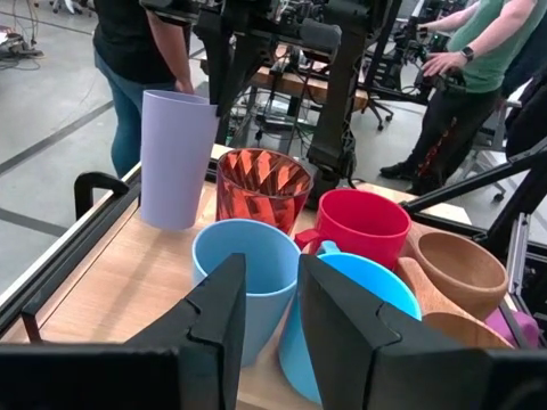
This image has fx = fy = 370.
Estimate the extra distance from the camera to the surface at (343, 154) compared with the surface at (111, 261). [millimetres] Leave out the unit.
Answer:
399
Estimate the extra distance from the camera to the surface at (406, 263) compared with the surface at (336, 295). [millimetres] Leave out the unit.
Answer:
278
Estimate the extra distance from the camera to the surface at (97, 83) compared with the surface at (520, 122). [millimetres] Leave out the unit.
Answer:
514
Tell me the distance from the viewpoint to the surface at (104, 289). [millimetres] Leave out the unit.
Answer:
324
